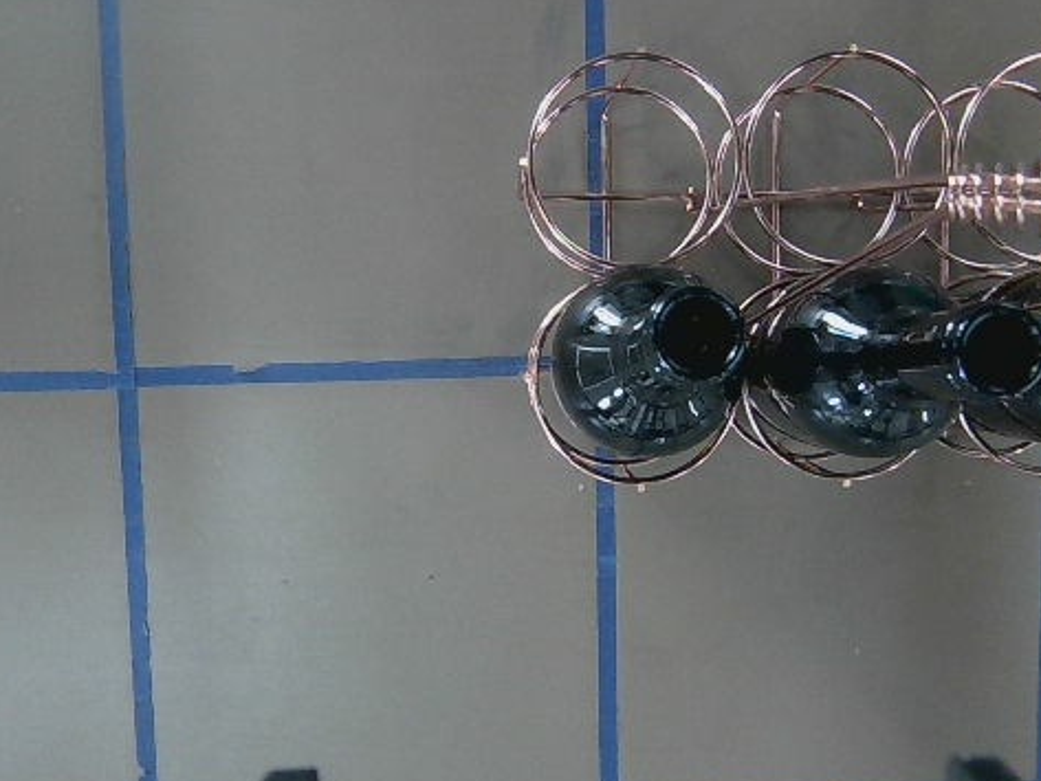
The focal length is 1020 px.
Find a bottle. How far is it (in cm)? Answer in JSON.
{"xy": [650, 344], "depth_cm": 27.6}
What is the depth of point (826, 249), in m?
0.527
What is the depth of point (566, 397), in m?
0.371
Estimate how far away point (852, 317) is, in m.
0.357
